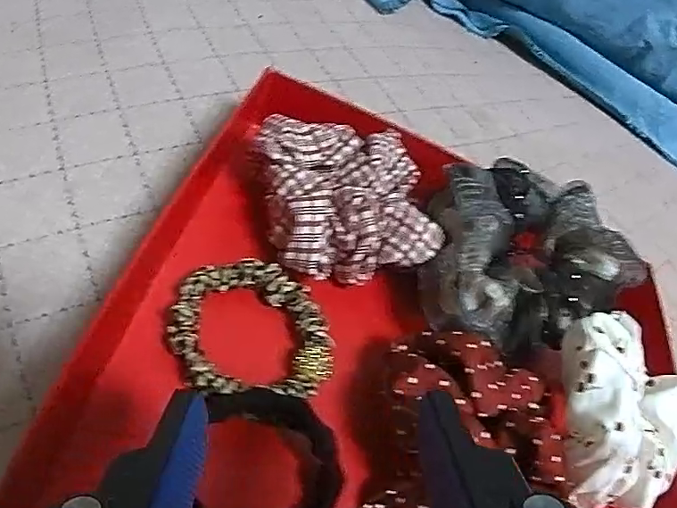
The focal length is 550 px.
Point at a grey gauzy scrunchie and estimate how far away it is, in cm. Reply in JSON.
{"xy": [480, 244], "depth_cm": 21.0}
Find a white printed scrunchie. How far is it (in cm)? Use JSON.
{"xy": [614, 404], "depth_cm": 16.8}
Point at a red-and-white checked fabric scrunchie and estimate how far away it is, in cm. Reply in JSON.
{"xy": [337, 199], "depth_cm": 21.3}
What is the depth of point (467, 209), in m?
0.21
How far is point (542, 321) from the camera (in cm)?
20.5
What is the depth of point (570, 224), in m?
0.22
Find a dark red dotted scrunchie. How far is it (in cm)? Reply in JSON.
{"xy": [408, 378], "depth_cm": 17.7}
